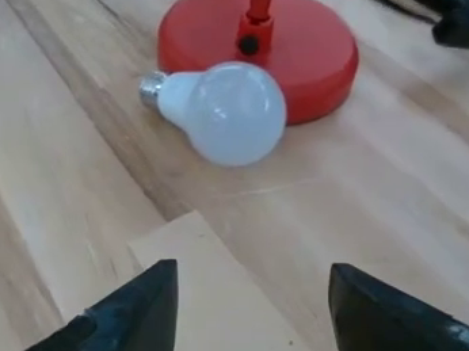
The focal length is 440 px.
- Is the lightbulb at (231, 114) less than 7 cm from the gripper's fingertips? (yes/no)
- No.
